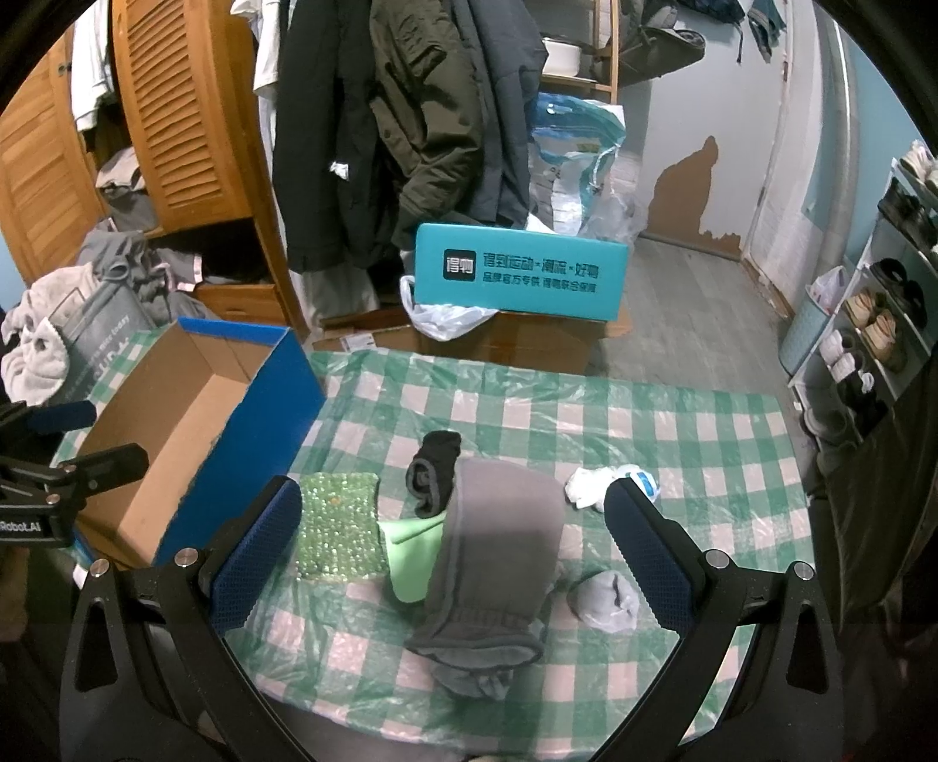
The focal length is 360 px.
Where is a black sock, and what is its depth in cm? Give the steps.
Position in the image: (436, 470)
Edges: (407, 469), (454, 478)
Span in the image = √((454 - 407)² + (478 - 469)²) = 48 px
True span ≈ 4.3 cm
Distance = focal length · true span / span in the image = 360 · 4.3 / 48 = 32.2 cm
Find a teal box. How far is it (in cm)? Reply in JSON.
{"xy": [517, 278], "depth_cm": 55.3}
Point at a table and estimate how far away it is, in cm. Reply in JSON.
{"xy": [704, 421], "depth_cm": 36.0}
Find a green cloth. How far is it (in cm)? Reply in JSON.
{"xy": [414, 558], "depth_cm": 29.6}
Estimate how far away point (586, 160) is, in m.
0.453
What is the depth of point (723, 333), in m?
1.002
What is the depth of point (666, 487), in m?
0.326
